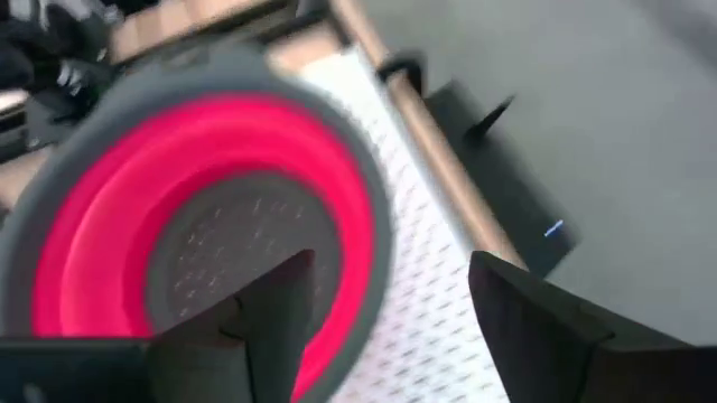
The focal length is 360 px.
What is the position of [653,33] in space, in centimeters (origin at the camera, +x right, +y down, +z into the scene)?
(111.9, -64.8, 137.2)

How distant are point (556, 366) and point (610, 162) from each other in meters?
1.394

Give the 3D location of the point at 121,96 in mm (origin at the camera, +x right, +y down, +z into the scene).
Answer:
(-139, -63, 212)

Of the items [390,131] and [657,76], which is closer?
[390,131]

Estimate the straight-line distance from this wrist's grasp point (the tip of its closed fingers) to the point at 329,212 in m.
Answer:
0.109

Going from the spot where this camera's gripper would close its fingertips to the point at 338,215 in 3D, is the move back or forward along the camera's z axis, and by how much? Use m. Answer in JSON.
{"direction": "forward", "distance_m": 0.100}

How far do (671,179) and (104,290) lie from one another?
58.68 inches

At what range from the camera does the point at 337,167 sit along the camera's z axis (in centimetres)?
20.9

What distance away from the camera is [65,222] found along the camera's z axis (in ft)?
0.657

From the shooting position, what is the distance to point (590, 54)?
1375 mm

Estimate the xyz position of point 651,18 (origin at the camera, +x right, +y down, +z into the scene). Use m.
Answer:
(1.133, -0.718, 1.400)

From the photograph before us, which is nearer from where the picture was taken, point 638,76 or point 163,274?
point 163,274

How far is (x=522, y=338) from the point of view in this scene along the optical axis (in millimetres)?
78

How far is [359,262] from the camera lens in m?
0.188

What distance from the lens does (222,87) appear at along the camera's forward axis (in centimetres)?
21.2

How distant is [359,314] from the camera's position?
0.554 feet

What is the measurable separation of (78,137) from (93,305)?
0.094 metres

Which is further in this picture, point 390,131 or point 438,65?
point 438,65

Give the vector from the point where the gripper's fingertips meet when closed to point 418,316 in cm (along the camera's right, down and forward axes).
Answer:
(4.7, 9.1, 24.6)

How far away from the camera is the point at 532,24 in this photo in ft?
4.803

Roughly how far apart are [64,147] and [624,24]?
182.9 centimetres

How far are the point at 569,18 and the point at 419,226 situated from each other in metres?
1.530

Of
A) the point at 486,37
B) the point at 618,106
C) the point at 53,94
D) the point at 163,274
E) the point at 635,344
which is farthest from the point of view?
the point at 486,37

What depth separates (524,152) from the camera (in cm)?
125.0

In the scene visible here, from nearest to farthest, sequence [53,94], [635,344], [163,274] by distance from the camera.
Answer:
[635,344], [163,274], [53,94]

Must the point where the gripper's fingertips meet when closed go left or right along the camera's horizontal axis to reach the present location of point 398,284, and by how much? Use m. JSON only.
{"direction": "right", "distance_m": 0.029}

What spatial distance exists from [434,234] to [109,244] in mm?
283
